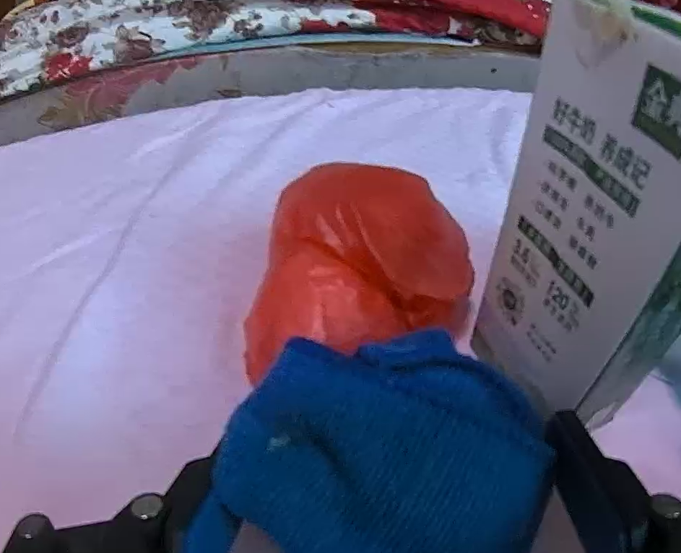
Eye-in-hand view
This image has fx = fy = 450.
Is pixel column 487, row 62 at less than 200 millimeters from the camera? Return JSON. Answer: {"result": false}
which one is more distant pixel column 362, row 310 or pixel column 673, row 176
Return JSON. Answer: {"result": "pixel column 362, row 310"}
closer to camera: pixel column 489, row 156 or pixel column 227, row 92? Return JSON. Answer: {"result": "pixel column 489, row 156"}
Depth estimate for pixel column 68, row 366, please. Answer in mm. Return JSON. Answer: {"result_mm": 158}
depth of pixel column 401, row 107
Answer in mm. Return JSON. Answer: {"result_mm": 320}
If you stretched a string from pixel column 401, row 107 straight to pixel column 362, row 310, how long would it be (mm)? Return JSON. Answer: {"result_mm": 240}
